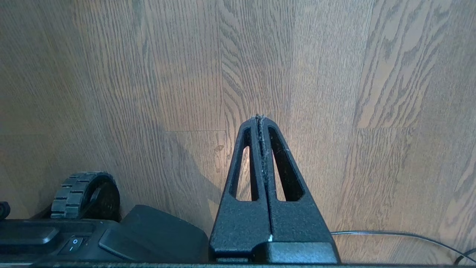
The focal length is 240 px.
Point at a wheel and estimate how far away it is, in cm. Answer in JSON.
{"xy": [86, 197], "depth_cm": 43.7}
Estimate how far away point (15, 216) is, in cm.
59.1
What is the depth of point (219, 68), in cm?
42.7
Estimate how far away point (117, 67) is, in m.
0.43
